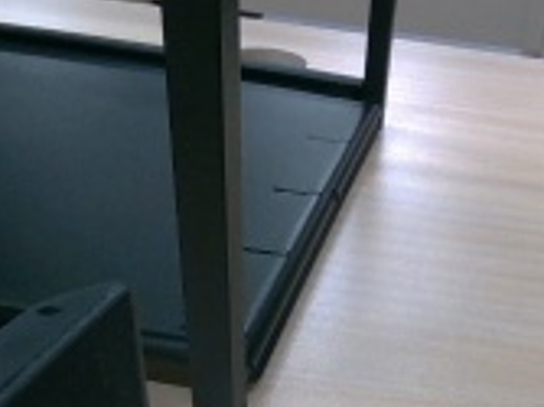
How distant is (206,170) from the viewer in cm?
11.2

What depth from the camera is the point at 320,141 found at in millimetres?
228

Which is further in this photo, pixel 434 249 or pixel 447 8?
pixel 447 8

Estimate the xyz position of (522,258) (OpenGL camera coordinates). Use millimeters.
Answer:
(71, -15, -193)

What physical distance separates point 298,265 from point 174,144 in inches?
2.74

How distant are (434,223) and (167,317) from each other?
9.4 centimetres

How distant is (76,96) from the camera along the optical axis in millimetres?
243

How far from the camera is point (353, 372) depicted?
153 mm

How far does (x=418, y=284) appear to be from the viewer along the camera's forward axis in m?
0.182

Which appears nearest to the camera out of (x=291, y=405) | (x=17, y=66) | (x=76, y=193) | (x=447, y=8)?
(x=291, y=405)

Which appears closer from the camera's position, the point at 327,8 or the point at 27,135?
the point at 27,135

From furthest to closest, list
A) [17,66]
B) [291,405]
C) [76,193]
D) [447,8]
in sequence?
[447,8]
[17,66]
[76,193]
[291,405]

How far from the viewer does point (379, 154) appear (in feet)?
0.821

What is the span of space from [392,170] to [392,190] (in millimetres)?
14

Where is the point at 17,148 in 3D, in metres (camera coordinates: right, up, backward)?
(-0.067, 0.014, -0.212)

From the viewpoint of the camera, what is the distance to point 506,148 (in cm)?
25.9

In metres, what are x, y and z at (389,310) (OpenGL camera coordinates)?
(0.029, -0.026, -0.172)

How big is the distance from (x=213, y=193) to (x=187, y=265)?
0.015 m

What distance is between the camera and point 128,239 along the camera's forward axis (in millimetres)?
173

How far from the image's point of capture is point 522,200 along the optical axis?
0.224 m

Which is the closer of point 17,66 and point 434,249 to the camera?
point 434,249

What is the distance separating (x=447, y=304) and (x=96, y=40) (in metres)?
0.163
